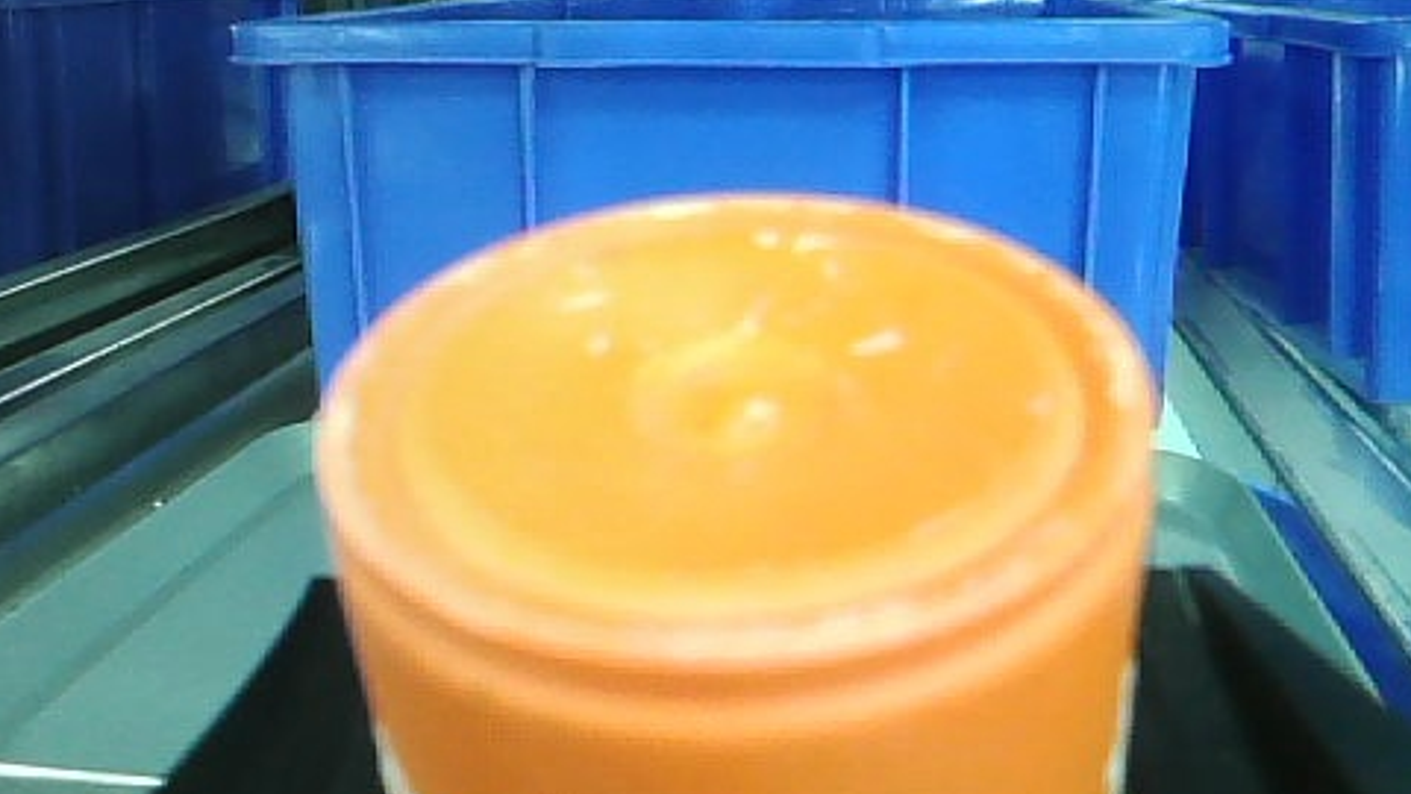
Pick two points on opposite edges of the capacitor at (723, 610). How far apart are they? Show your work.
Actual span ≈ 4.2 cm
Endpoints: (345, 610), (1142, 610)
Span in the image = 1142 − 345 = 797 px
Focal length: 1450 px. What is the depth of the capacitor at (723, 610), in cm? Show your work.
Distance from the camera = focal length × actual span / span in the image = 1450 × 4.2 / 797 = 7.6 cm
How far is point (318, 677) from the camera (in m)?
0.10
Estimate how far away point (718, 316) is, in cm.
8.8
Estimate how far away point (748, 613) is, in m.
0.07
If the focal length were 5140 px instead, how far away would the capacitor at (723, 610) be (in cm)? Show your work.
Distance from the camera = focal length × actual span / span in the image = 5140 × 4.2 / 797 = 27.1 cm
